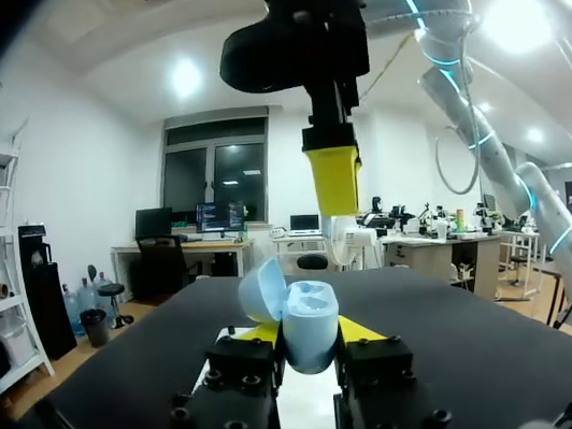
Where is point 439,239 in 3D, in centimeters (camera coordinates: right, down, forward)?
(117.5, 17.2, 144.9)

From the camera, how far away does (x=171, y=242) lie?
1.64 meters

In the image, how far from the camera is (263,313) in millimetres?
97

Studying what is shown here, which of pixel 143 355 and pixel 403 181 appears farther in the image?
pixel 403 181

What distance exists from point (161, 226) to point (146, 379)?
2.66m

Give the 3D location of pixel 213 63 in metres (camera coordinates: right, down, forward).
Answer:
(-0.773, -1.537, 1.850)

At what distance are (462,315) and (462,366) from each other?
15.3 cm

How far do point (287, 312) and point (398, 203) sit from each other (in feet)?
9.24

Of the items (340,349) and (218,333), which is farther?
(218,333)

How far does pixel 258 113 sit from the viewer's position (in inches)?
113.02

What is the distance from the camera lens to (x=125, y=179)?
7.600 feet

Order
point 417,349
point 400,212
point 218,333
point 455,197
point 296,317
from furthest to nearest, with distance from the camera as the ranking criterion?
1. point 455,197
2. point 400,212
3. point 218,333
4. point 417,349
5. point 296,317

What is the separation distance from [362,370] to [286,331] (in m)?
0.04

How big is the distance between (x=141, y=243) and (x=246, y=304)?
1953 millimetres

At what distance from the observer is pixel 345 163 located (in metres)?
0.11

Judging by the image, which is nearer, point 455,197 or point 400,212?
point 400,212

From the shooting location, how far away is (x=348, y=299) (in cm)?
42.5

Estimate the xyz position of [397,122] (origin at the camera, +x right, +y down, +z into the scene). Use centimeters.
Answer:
(145.3, -128.0, 259.9)

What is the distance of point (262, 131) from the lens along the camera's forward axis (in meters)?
2.95

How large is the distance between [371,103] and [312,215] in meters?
1.72

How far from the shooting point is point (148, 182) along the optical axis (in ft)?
9.16

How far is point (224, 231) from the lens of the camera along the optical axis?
7.820 feet

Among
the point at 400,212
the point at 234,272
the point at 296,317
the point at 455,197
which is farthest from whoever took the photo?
the point at 455,197
